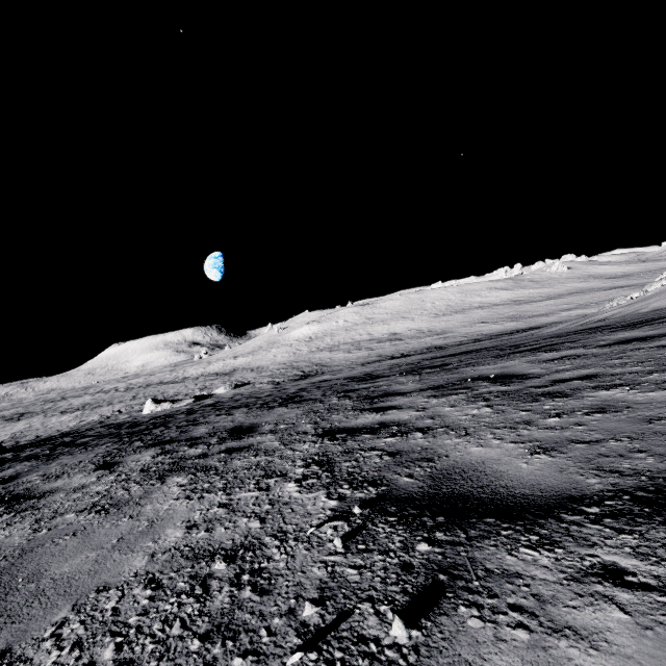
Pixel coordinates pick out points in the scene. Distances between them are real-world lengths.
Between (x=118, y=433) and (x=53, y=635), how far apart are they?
1105 cm

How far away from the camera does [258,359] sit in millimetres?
64625

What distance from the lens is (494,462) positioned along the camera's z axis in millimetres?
2059

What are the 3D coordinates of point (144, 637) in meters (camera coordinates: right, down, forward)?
(-0.69, 1.12, 1.22)

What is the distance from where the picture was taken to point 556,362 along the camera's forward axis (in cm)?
521

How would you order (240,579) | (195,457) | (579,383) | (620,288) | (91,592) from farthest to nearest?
(620,288) > (195,457) > (579,383) > (91,592) > (240,579)

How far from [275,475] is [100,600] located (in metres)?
1.38

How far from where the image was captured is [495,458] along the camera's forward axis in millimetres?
2117

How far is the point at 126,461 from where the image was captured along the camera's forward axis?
4953 mm

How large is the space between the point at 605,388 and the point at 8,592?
4.60 meters

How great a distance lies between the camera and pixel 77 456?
681 centimetres

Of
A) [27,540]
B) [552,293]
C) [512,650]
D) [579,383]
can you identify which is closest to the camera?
[512,650]

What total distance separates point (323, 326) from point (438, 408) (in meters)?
73.5

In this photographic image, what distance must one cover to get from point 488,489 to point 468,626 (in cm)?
88

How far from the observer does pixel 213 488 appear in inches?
109

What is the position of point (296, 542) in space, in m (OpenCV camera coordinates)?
(-0.18, 1.03, 1.64)

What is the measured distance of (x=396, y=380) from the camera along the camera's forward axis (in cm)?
791

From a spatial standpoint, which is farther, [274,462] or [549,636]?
[274,462]

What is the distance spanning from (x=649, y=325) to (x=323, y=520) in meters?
7.89

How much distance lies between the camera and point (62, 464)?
20.0 ft

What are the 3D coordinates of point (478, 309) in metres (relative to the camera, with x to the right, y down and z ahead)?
(25.09, -4.05, 57.56)

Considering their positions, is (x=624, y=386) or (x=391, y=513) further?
(x=624, y=386)

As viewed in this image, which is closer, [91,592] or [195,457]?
[91,592]
